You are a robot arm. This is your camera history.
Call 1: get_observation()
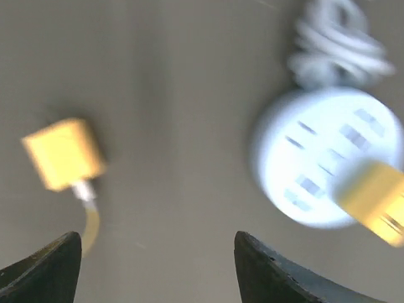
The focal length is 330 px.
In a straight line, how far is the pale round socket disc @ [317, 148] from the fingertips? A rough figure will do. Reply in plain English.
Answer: I estimate 15 cm.
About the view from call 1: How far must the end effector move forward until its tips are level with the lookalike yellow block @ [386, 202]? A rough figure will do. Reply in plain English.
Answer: Roughly 5 cm.
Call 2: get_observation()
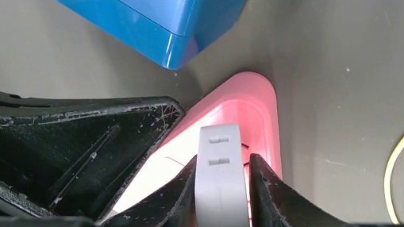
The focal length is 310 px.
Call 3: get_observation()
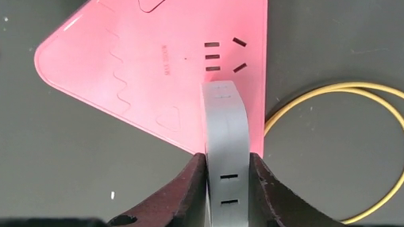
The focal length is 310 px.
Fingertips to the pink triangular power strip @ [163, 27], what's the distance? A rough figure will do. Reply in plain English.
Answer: About 7 cm from the pink triangular power strip @ [163, 27].
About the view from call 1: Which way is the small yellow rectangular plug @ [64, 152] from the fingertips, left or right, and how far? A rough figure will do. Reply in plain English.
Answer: About 7 cm to the left.
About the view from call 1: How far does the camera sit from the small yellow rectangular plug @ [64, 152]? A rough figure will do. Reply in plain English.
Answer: It's about 24 cm away.
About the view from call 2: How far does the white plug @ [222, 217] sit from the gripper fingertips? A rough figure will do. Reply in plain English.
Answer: Estimated at 5 cm.
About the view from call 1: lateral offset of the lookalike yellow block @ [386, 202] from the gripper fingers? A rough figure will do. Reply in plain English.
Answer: Estimate: 14 cm to the right.
